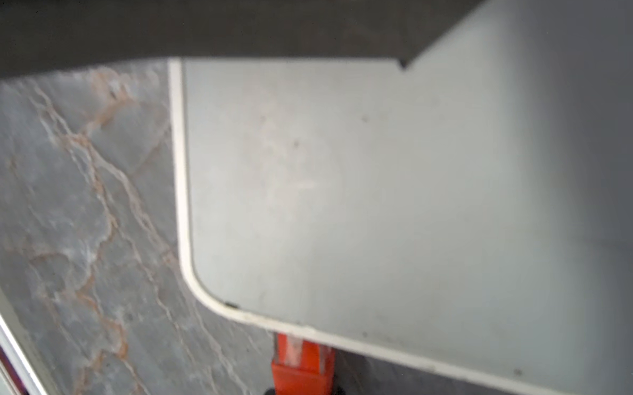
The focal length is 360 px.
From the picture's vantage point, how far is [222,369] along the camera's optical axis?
105mm

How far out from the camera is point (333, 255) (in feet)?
0.204

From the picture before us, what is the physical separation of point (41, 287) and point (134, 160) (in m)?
0.063

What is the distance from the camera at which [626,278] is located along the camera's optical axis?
5.4cm

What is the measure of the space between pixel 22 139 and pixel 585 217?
0.134 metres

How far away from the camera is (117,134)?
0.300ft

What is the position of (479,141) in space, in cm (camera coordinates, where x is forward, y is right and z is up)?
(5.3, 2.3, 0.8)

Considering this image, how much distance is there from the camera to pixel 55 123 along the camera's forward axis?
0.314ft

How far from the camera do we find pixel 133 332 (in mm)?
110

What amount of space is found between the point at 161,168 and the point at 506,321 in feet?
0.268

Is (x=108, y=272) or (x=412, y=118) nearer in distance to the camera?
(x=412, y=118)

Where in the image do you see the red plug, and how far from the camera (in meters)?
(301,372), 0.079 meters

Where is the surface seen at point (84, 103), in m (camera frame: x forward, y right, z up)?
(0.091, -0.061, 0.023)

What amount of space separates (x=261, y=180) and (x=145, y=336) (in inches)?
3.07

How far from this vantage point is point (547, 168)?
0.171 ft

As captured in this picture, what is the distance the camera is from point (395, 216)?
0.059 m

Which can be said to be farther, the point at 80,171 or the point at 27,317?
the point at 27,317

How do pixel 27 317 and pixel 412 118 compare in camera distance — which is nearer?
pixel 412 118
